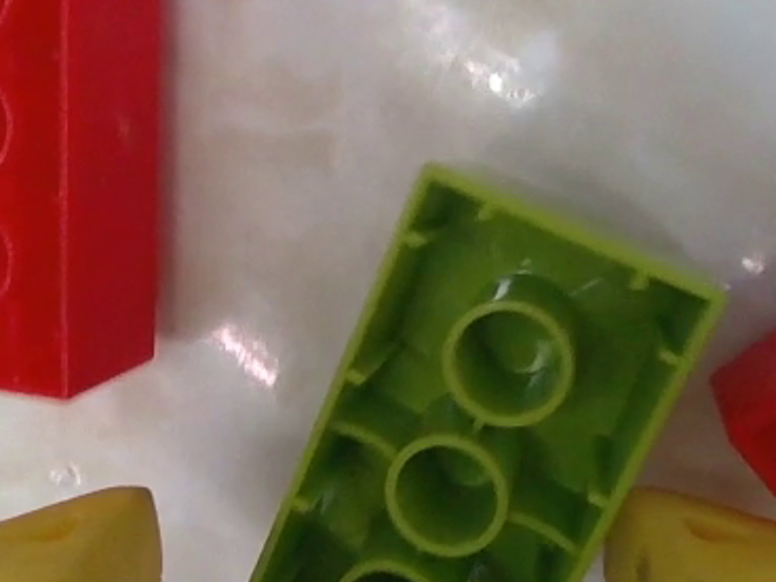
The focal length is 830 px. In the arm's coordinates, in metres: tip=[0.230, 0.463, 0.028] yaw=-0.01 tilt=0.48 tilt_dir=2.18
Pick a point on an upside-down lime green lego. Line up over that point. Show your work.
Upside-down lime green lego: at (475, 462)
Spot straight below the gripper: (385, 529)
Offset right in the picture: about 0.010 m
Offset up in the picture: about 0.008 m
Picture right, in the arm's axes = (cos(yaw), sin(yaw)) = (cos(-0.01), sin(-0.01)) = (1.000, -0.010)
Picture up, in the arm's axes = (-sin(yaw), cos(yaw)) = (0.010, 1.000)
Move = offset right * picture right + offset up * picture up = 0.010 * (1.000, -0.010) + 0.008 * (0.010, 1.000) = (0.010, 0.008) m
Goal = tip + move = (0.230, 0.463) + (0.010, 0.008) = (0.240, 0.471) m
Length of the move = sqrt(0.010^2 + 0.008^2) = 0.013 m
Already lined up (within 0.02 m)? 0.013 < 0.02, so yes
